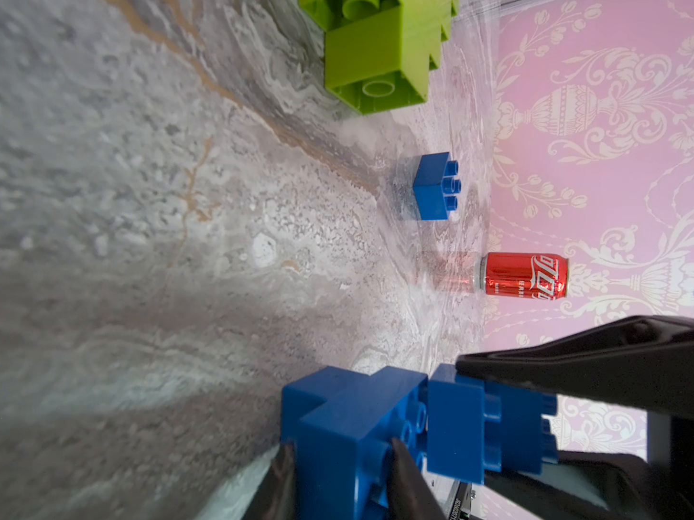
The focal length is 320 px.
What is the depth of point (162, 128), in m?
0.07
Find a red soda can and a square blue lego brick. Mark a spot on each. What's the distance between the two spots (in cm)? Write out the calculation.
Red soda can: at (524, 282), depth: about 47.9 cm
Square blue lego brick: at (483, 428), depth: about 11.2 cm
Gap across the image: about 22.3 cm
Depth gap = 47.9 - 11.2 = 36.7 cm
Straight-line distance = sqrt(gap across the image^2 + depth gap^2) = sqrt(22.3^2 + 36.7^2) = 42.9 cm
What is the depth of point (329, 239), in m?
0.14
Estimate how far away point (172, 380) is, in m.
0.08
